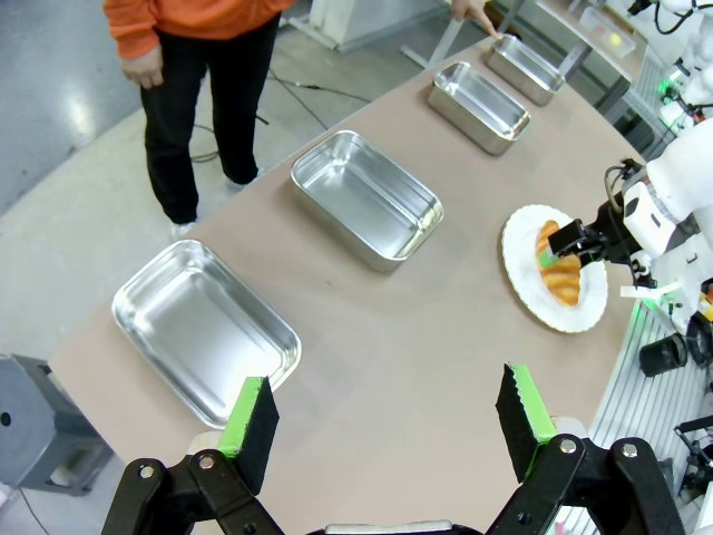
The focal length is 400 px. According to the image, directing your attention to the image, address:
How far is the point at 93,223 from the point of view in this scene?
1.329m

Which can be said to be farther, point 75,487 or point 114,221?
point 114,221

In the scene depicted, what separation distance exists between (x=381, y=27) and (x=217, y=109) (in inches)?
60.25

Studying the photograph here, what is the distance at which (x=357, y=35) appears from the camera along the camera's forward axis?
79.56 inches

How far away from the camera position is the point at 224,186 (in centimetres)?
151.2

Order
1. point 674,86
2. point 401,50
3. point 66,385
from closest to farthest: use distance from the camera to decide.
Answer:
point 66,385 → point 674,86 → point 401,50

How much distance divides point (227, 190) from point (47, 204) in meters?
0.791

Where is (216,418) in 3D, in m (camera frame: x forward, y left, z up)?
(0.387, 0.146, -0.152)

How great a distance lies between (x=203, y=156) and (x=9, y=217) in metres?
0.904

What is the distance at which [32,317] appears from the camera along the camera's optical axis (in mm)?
1130

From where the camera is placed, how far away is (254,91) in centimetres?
106.8

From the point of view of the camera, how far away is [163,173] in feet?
3.546

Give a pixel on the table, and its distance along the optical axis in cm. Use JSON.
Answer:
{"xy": [391, 323], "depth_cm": 49.3}

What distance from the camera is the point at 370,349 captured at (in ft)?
1.553

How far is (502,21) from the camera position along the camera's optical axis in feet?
7.354

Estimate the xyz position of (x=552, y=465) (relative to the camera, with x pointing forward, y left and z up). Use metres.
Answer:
(0.082, -0.047, -0.047)

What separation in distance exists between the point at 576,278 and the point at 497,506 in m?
0.354

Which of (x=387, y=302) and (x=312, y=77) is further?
(x=312, y=77)
